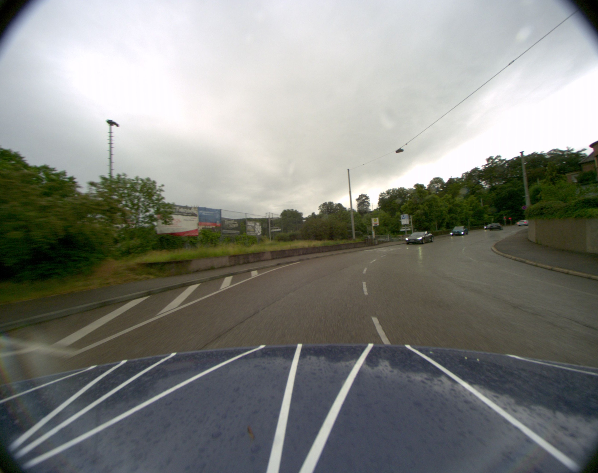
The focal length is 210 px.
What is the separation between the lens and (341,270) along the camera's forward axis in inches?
385

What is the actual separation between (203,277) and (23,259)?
4.54m

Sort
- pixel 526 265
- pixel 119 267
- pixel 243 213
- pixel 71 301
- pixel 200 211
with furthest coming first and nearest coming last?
pixel 243 213 → pixel 200 211 → pixel 526 265 → pixel 119 267 → pixel 71 301

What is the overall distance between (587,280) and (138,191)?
23736 mm

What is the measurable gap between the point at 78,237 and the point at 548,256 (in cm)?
1947

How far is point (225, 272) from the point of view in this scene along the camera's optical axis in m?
9.23

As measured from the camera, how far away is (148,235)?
14941 mm

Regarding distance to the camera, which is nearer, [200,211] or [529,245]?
[529,245]

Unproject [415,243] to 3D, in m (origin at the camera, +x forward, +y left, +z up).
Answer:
(25.24, -13.83, -0.54)

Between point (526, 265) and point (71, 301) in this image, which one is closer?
point (71, 301)

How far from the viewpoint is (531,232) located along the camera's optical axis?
15890 millimetres

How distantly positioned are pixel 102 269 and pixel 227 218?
18147mm

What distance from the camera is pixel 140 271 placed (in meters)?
8.03

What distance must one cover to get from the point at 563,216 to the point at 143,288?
1996 cm

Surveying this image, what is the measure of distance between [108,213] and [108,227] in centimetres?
200

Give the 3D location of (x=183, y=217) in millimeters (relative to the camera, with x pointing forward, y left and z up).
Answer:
(20198, 11223, 2026)

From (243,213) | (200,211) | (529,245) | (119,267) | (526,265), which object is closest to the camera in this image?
(119,267)

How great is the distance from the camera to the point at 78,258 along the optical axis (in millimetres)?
6585

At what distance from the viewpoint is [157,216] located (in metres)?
16.7

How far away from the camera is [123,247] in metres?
13.2

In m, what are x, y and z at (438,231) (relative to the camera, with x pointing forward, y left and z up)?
(39.77, -26.12, 1.38)

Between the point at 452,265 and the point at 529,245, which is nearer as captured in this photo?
the point at 452,265

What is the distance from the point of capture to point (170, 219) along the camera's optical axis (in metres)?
16.8
